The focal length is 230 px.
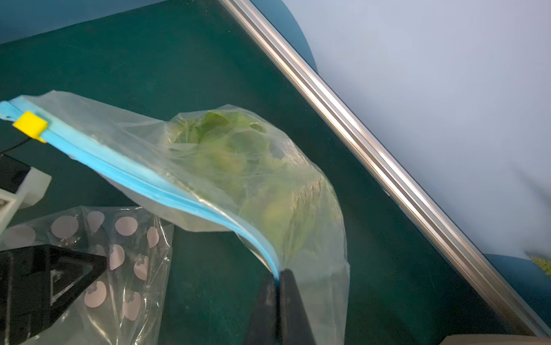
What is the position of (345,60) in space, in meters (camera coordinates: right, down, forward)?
(0.119, -0.180, 0.390)

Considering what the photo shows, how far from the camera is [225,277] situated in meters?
0.333

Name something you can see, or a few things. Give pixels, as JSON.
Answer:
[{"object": "yellow slider", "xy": [30, 125]}]

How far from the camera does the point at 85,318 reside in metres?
0.268

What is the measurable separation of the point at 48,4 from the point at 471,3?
625 mm

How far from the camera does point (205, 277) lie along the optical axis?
325mm

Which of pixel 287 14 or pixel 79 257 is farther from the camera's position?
pixel 287 14

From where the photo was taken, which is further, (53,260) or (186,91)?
(186,91)

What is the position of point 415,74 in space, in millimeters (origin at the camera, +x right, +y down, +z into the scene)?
(198, -130, 327)

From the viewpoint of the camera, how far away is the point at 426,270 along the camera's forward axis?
43.2cm

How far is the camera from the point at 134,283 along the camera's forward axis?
0.968 feet

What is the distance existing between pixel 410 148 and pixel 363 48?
0.559 ft

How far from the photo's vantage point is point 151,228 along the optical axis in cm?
32.1

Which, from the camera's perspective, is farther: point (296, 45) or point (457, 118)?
point (296, 45)

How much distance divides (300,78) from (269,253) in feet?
1.220

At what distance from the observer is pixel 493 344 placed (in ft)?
1.068

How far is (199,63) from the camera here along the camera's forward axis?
0.443 m

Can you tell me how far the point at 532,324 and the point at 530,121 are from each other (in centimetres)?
28.4
